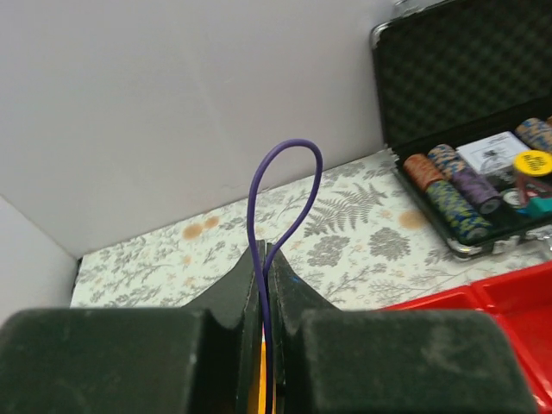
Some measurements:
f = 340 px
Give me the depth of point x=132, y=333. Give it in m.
It's about 0.03 metres away.
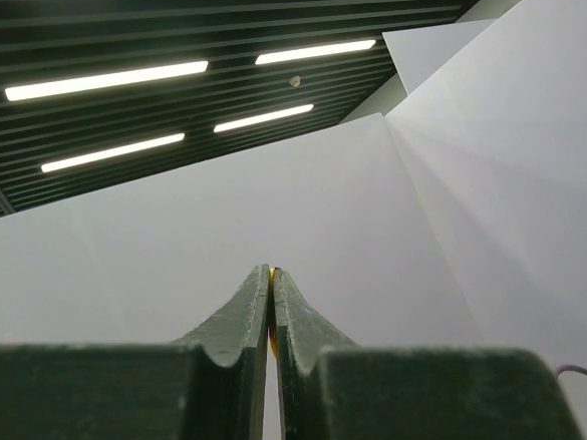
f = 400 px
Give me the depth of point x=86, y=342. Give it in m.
It's about 0.66 metres away.
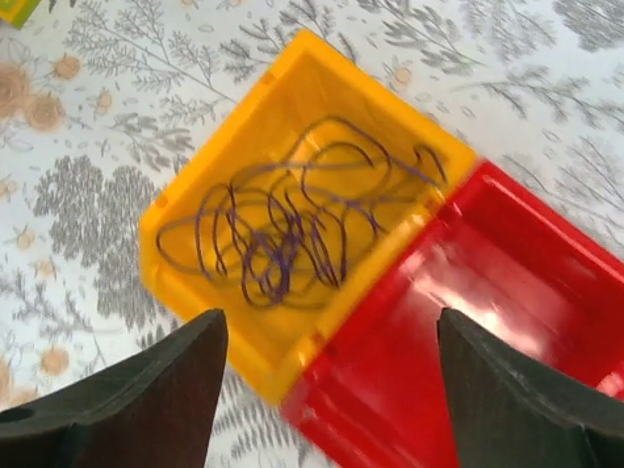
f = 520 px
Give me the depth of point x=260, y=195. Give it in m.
It's about 0.34 metres away.
